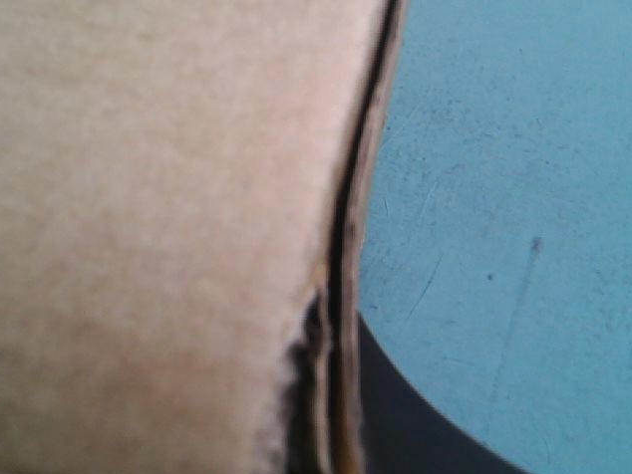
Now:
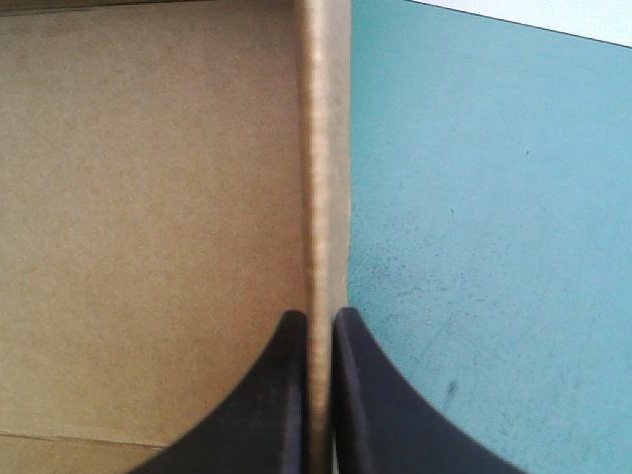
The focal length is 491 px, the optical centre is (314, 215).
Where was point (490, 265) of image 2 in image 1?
[569, 110]
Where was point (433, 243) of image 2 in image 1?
[501, 85]
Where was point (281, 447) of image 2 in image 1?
on the gripper
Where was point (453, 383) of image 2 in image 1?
[536, 239]
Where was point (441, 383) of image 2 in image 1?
[523, 240]
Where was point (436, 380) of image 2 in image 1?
[516, 236]
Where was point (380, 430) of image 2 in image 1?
on the gripper
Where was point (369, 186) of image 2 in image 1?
[420, 20]
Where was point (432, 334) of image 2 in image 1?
[508, 185]
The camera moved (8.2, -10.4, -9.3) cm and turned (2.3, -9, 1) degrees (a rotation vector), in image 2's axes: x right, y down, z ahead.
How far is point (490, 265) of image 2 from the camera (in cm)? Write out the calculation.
Same point in image 1: (569, 110)
Lens distortion: small
Corrected for the turn = (569, 110) rotated by (-2.3, 9, -1) degrees = (672, 115)
Disparity in x = 672 - 490 = 182 px
Pixels from centre = 672 - 314 = 358 px
Depth = (focal length * move right - pixels from centre * move ahead) / disparity = (491 * 8.2 - 358 * (-9.3)) / 182 = (4026.2 - (-3329.4)) / 182 = 7355.6 / 182 = 40.4 cm
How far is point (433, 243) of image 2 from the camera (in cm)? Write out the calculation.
Same point in image 1: (501, 85)
Lens distortion: small
Corrected for the turn = (501, 85) rotated by (-2.3, 9, -1) degrees = (591, 93)
Disparity in x = 591 - 433 = 158 px
Pixels from centre = 591 - 314 = 277 px
Depth = (focal length * move right - pixels from centre * move ahead) / disparity = (491 * 8.2 - 277 * (-9.3)) / 158 = (4026.2 - (-2576.1)) / 158 = 6602.3 / 158 = 41.8 cm
